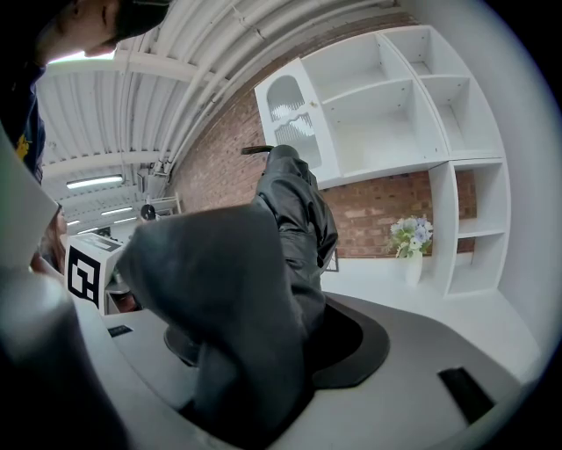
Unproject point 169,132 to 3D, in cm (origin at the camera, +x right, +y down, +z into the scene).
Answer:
(-135.5, -114.3, 115.1)

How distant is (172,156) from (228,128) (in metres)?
1.272

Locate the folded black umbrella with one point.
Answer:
(294, 220)

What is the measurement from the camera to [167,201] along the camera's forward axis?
2.026 meters

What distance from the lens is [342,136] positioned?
1.899ft

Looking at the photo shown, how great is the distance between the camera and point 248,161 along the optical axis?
1068 mm

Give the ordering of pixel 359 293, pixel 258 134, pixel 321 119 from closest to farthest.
1. pixel 321 119
2. pixel 359 293
3. pixel 258 134

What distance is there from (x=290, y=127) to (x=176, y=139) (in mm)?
1861

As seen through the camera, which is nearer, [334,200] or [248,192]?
[334,200]

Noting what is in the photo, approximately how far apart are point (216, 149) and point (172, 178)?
1961 mm

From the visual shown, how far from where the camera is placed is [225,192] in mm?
1331

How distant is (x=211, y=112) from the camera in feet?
3.819

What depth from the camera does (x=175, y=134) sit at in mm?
1329

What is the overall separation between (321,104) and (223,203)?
1276 mm

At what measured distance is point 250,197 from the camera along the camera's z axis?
113.6 cm

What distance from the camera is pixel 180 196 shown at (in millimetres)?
2195

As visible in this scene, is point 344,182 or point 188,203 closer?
point 344,182

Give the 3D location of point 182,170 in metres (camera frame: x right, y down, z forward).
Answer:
(-1.730, -0.984, 1.965)
